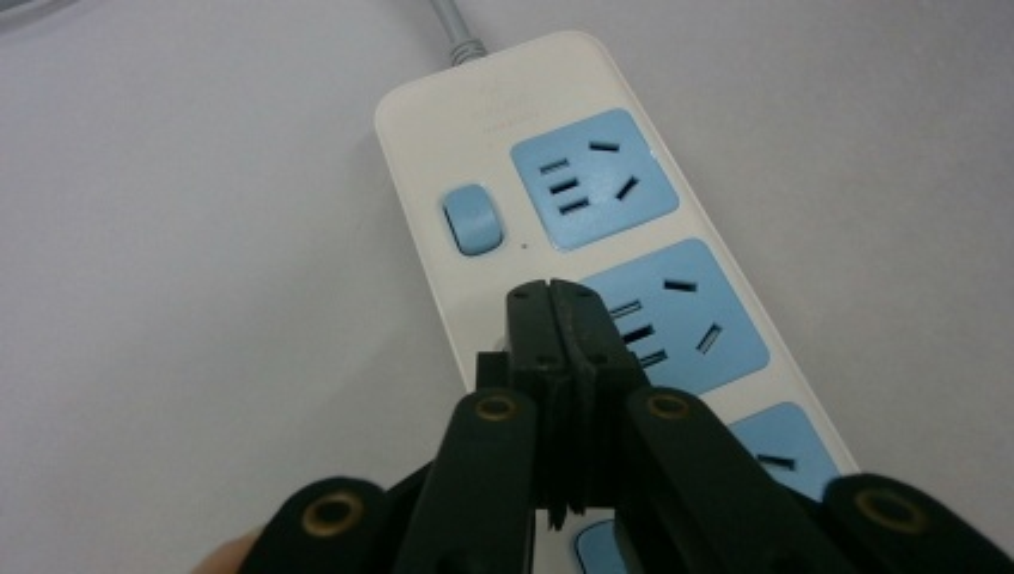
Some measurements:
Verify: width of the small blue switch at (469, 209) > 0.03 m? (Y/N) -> N
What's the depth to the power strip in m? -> 0.136 m.
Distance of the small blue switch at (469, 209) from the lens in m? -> The small blue switch at (469, 209) sits about 0.133 m away.
